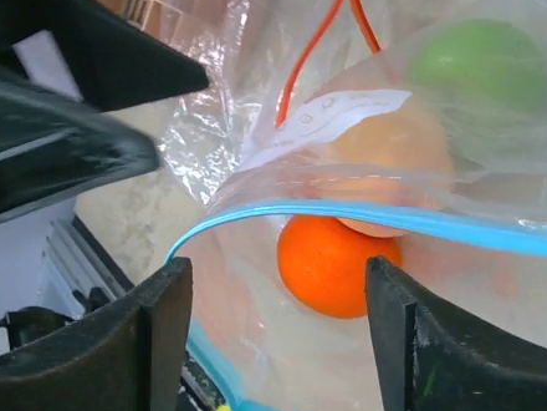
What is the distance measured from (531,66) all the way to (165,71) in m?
0.228

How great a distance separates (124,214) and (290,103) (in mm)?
323

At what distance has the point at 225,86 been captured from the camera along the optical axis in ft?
1.664

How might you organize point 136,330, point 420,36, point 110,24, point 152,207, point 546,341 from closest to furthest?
point 136,330 → point 110,24 → point 546,341 → point 420,36 → point 152,207

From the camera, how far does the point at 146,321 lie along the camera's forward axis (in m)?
0.099

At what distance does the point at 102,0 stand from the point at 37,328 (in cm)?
45.0

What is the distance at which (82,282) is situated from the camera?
0.736 meters

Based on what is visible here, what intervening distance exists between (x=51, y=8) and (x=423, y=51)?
9.75 inches

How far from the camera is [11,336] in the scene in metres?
0.521

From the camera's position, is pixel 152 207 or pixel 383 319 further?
pixel 152 207

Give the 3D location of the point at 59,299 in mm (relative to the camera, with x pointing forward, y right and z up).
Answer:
(802, -353, -155)

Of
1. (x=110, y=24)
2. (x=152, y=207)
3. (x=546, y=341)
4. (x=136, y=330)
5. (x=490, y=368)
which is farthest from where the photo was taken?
(x=152, y=207)

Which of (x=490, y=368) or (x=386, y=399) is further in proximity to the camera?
(x=386, y=399)

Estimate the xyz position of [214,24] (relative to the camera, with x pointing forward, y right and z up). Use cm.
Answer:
(47.7, -5.7, 17.5)

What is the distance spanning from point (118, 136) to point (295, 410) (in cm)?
32.6

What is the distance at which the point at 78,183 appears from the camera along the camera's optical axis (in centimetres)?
19.1

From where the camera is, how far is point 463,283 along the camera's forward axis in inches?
13.01

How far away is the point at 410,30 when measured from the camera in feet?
1.239

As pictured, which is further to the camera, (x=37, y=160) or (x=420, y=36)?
(x=420, y=36)

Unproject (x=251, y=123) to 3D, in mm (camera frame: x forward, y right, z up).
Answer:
(498, -22, 82)

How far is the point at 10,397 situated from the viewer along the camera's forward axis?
50 millimetres

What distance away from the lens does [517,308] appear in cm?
30.4

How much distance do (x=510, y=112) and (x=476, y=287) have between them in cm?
11.6
